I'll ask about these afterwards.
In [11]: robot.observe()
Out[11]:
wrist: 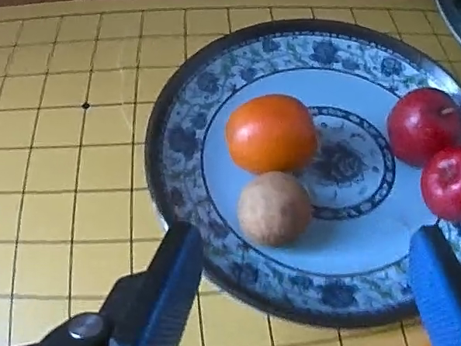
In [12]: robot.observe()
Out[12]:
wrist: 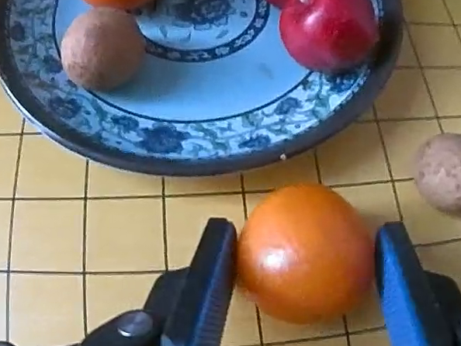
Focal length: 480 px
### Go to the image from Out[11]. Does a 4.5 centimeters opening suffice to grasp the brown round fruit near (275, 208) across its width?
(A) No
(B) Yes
B

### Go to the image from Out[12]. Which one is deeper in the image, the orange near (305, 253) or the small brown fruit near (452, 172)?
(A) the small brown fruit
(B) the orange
A

